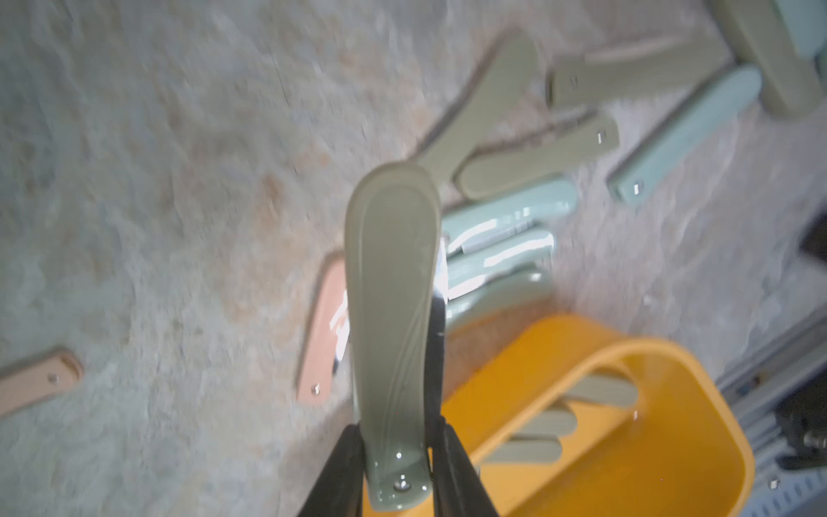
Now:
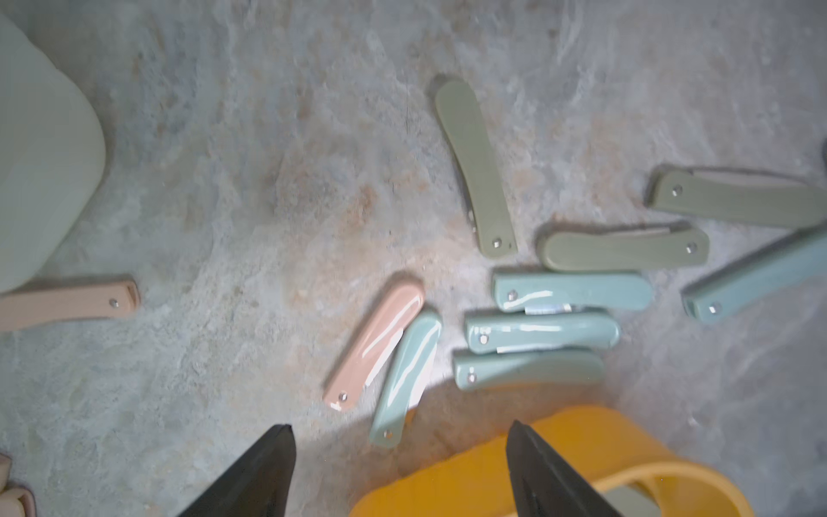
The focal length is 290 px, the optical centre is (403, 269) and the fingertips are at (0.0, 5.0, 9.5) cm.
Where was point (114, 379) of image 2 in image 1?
[88, 450]
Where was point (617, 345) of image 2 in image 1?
[559, 253]
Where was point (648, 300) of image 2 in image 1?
[575, 200]
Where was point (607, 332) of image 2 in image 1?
[546, 244]
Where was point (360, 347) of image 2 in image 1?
[316, 338]
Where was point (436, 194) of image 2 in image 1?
[340, 161]
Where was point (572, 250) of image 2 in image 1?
[489, 174]
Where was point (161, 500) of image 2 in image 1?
out of view
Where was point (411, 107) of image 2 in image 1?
[285, 78]
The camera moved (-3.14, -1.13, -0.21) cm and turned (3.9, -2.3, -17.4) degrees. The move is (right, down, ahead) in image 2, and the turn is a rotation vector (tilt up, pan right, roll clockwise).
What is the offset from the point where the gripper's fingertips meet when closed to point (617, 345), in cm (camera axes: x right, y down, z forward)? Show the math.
Match in image 1: (559, 253)
Lens distortion: small
Without the rotation = (559, 253) rotated by (-3.9, 2.3, 17.4) degrees = (569, 323)
Shift in x = 569 − 617 = -48 px
Pixels from centre = 569 − 403 = 166 px
Depth = (focal length × move right − pixels from centre × move ahead) / shift = (290 × (-3.14) − 166 × (-0.21)) / (-48) = (-910.6 − (-34.86)) / (-48) = -875.74 / (-48) = 18.2 cm
Right of the camera ≈ 13.6 cm
Down from the camera ≈ 4.4 cm
From the fingertips = (right, down, depth) − fingertips = (13.6, 4.4, 18.2) − (0.0, 5.0, 9.5) = (13.6, -0.6, 8.7) cm
Between the fingers? no
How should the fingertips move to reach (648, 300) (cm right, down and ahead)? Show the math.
Match in image 1: (575, 200)
Lens distortion: small
Without the rotation = (575, 200) rotated by (-3.9, 2.3, 17.4) degrees = (600, 276)
Shift in x = 600 − 648 = -48 px
Pixels from centre = 600 − 403 = 197 px
Depth = (focal length × move right − pixels from centre × move ahead) / shift = (290 × (-3.14) − 197 × (-0.21)) / (-48) = (-910.6 − (-41.37)) / (-48) = -869.23 / (-48) = 18.1 cm
Right of the camera ≈ 15.4 cm
Down from the camera ≈ 1.8 cm
From the fingertips = (right, down, depth) − fingertips = (15.4, 1.8, 18.1) − (0.0, 5.0, 9.5) = (15.4, -3.2, 8.6) cm
Between the fingers? no
